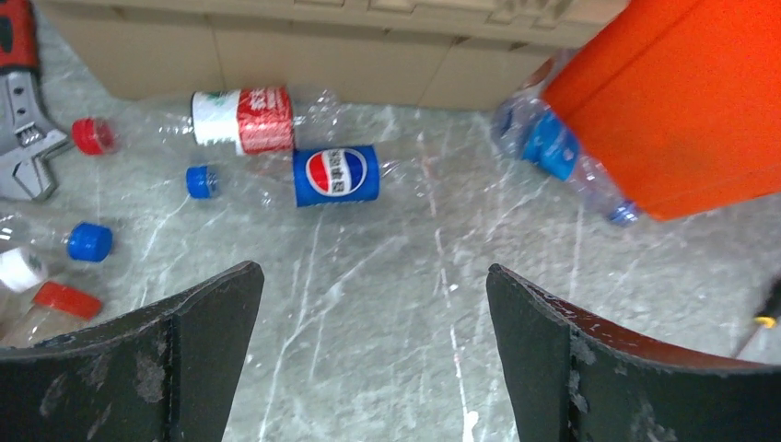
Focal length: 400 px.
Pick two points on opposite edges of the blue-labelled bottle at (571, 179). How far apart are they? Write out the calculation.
Real span ~ 20.2 cm
Edge pixels: (502, 104), (612, 223)
Span in the image = sqrt((612 - 502)**2 + (223 - 104)**2) = 162 px
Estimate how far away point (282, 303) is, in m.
0.364
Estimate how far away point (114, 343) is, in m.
0.072
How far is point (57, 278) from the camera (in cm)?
32.4
